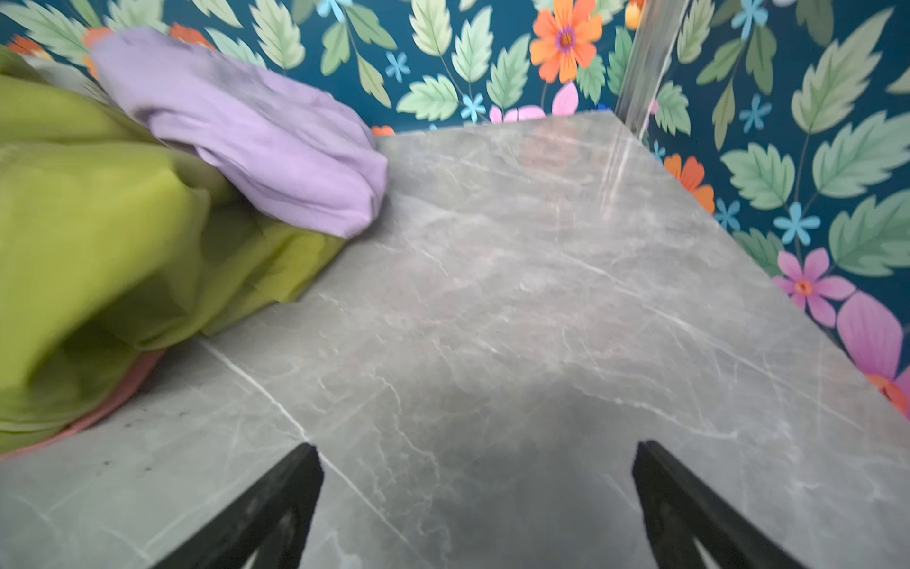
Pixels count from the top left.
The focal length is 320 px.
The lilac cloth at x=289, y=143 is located 0.20 m from the end effector's fingertips.
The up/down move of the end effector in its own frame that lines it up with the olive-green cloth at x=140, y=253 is 0.04 m up.
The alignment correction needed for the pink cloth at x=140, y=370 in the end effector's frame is 0.19 m left and 0.04 m down.
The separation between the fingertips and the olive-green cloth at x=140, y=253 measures 0.15 m.
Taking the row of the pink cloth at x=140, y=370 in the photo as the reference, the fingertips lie below it.
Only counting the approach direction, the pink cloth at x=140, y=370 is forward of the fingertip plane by 0.08 m.
